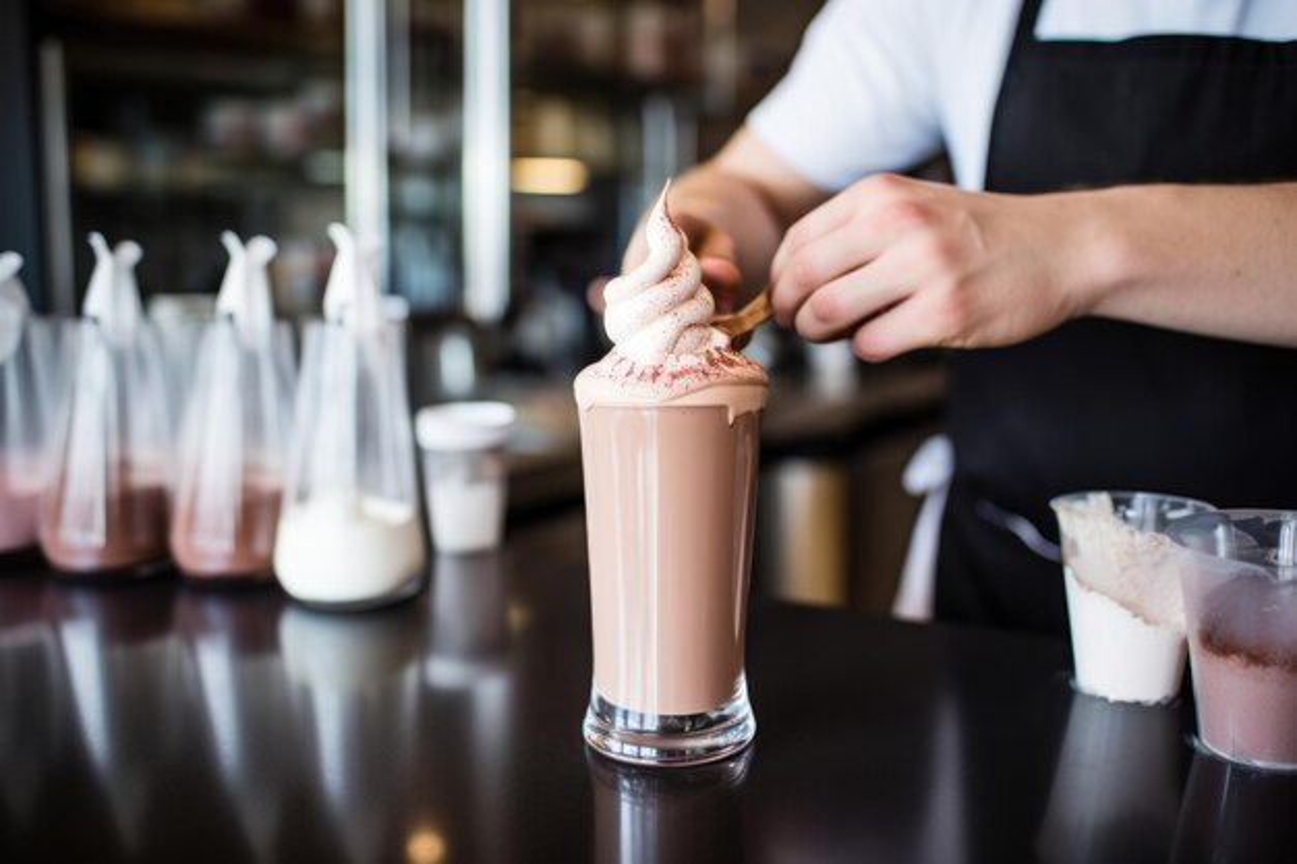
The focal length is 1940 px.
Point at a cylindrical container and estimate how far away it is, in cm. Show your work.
Pixel: (672, 574)
Endpoints: (668, 761), (680, 400)
Size in pixels = √((680 - 668)² + (761 - 400)²) = 361 px
Actual size ≈ 16.1 cm
Distance from the camera = focal length × actual size / size in pixels = 1940 × 16.1 / 361 = 86.5 cm
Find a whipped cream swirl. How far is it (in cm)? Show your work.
Pixel: (661, 299)
Endpoints: (659, 361), (668, 183)
Size in pixels = √((668 - 659)² + (361 - 183)²) = 178 px
Actual size ≈ 7.8 cm
Distance from the camera = focal length × actual size / size in pixels = 1940 × 7.8 / 178 = 85.0 cm
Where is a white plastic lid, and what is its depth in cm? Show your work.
Pixel: (465, 425)
Endpoints: (415, 429), (512, 421)
Size in pixels = √((512 - 415)² + (429 - 421)²) = 97 px
Actual size ≈ 6.4 cm
Distance from the camera = focal length × actual size / size in pixels = 1940 × 6.4 / 97 = 128.0 cm
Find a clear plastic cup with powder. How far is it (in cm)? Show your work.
Pixel: (1123, 593)
Endpoints: (1115, 492), (1134, 701)
Size in pixels = √((1134 - 1115)² + (701 - 492)²) = 210 px
Actual size ≈ 10.2 cm
Distance from the camera = focal length × actual size / size in pixels = 1940 × 10.2 / 210 = 94.2 cm
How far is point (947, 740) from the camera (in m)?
0.905
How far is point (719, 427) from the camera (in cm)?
84.6
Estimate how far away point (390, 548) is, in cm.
111.5
